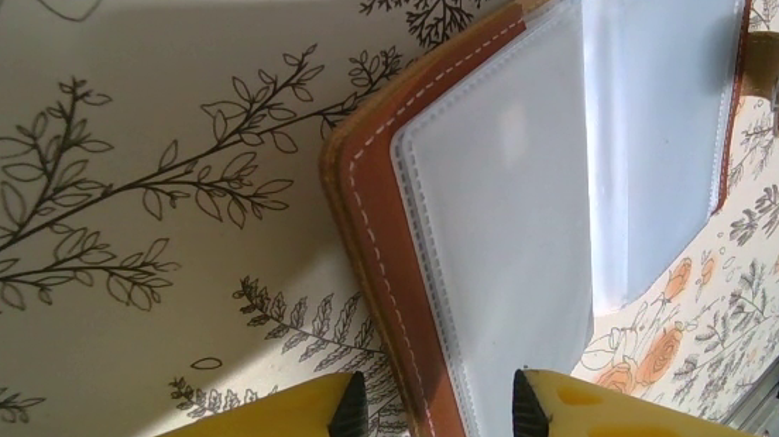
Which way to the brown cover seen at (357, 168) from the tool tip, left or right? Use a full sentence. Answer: The side of the gripper that the brown cover seen at (357, 168) is on is the left.
